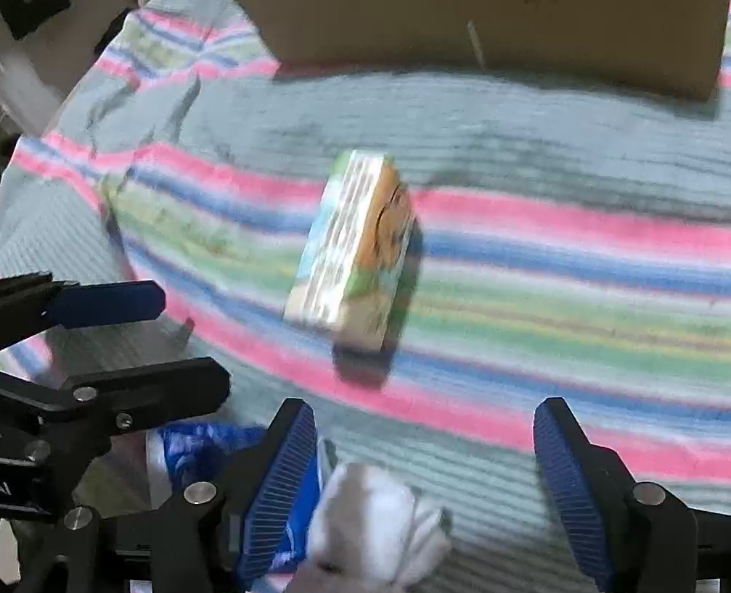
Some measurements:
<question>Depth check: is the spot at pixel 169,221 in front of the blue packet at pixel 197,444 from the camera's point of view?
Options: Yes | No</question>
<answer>No</answer>
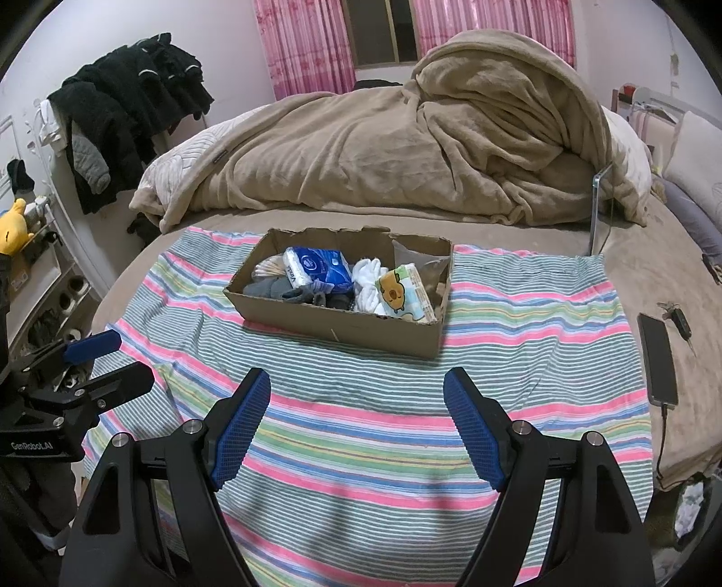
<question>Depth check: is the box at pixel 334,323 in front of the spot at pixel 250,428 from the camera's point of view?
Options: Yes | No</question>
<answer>No</answer>
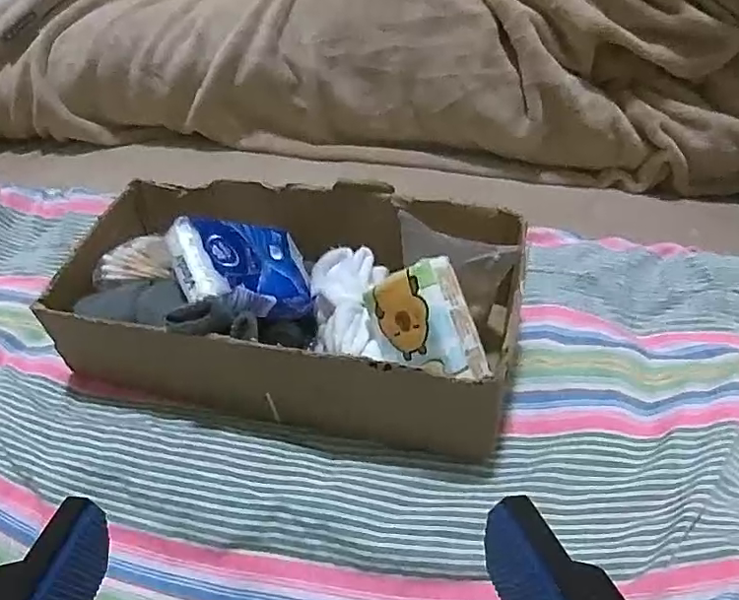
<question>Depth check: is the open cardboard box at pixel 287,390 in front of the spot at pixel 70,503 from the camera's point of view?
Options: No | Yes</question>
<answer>No</answer>
